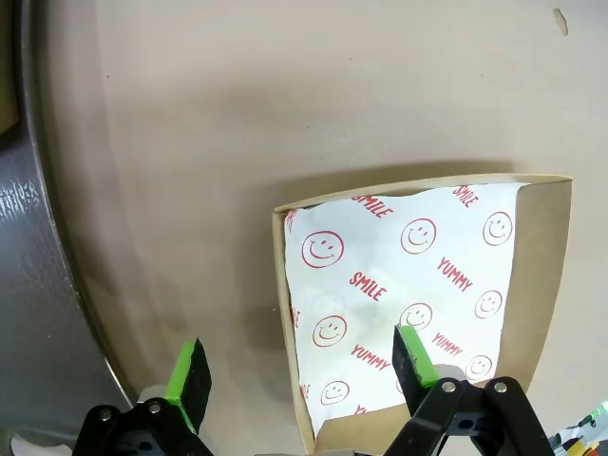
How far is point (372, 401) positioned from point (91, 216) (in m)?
0.179

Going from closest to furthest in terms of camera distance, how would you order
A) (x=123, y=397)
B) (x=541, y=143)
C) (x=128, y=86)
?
(x=128, y=86) < (x=541, y=143) < (x=123, y=397)

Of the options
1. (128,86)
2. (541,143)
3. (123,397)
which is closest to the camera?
(128,86)

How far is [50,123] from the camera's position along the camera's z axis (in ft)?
0.399

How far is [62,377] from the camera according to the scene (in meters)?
0.161

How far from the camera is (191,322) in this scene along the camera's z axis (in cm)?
15.7

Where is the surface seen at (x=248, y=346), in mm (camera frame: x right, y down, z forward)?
(-27, 57, 163)

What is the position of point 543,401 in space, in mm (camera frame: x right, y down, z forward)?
(198, 139, 209)

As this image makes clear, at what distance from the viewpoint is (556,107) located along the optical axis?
0.452 feet

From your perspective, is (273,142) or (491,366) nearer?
(273,142)

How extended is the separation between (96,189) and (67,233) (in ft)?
0.093

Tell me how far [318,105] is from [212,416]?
0.176 metres

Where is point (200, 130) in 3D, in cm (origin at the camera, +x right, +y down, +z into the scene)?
(-4.1, -4.1, 13.1)

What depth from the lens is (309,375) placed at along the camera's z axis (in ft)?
0.554

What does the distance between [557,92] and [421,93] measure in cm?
8.5

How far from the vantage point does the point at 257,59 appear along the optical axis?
0.124m

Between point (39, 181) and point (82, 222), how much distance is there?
30 mm

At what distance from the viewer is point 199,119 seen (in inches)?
5.10

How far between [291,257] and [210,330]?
0.056 metres

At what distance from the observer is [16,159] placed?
121 millimetres

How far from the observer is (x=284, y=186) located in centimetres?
14.1

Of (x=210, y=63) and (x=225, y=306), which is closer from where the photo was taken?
(x=210, y=63)

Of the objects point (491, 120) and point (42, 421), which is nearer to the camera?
point (491, 120)
